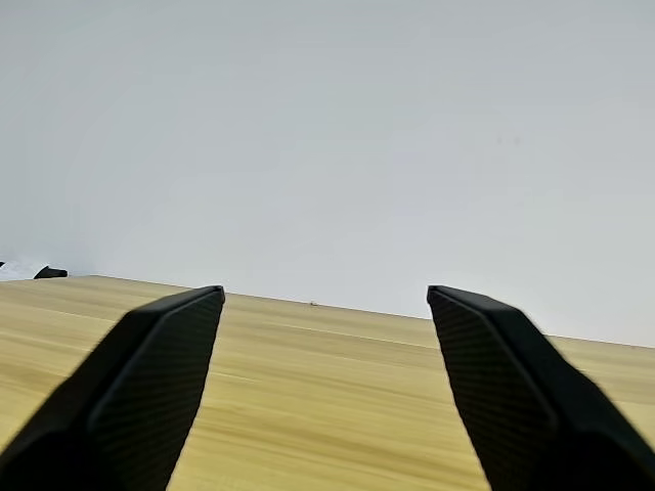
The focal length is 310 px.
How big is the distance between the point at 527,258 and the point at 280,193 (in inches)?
24.02

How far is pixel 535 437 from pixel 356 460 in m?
0.226

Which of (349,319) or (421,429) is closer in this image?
(421,429)

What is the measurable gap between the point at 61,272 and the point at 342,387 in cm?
105.1

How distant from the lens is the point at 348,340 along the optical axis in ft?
1.789

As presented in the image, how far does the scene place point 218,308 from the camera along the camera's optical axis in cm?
10.0

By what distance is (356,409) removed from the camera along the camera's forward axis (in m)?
0.317

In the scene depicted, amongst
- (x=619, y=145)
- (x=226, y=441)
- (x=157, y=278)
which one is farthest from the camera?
(x=157, y=278)

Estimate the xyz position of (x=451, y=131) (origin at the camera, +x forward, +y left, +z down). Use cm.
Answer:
(71.6, -28.6, -30.9)

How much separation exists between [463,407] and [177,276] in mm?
940

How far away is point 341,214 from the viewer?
30.89 inches

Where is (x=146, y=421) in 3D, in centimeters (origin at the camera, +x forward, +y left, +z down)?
(6.4, 3.7, 3.2)

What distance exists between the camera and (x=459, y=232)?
734mm

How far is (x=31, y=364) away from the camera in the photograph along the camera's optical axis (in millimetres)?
350

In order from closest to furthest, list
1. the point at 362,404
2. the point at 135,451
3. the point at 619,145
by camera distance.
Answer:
the point at 135,451 < the point at 362,404 < the point at 619,145

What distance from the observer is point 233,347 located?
465 mm

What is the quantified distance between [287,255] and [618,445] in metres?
0.796

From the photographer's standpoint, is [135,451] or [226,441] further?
[226,441]

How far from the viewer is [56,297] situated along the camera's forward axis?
64.7cm

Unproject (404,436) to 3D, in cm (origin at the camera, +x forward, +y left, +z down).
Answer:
(28.0, -7.0, 15.4)

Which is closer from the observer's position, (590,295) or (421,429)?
(421,429)

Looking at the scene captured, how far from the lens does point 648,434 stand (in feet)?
1.016

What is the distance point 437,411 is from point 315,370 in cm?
15.3
